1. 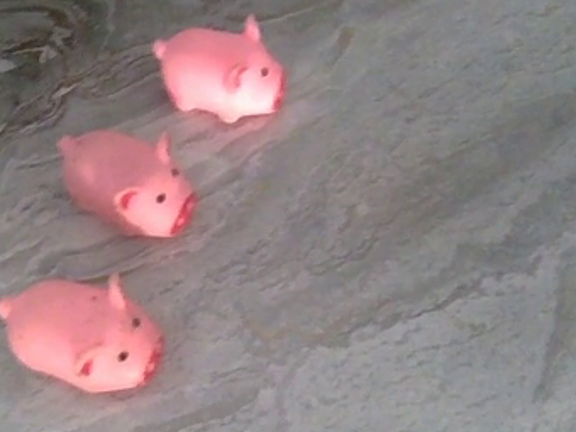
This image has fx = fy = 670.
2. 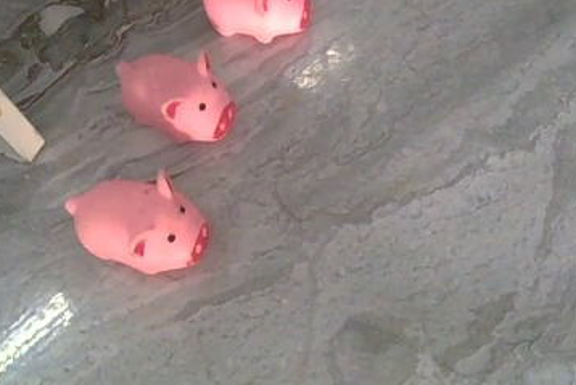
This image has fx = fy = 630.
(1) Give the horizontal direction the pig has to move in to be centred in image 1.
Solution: Right.
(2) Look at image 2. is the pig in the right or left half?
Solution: Left.
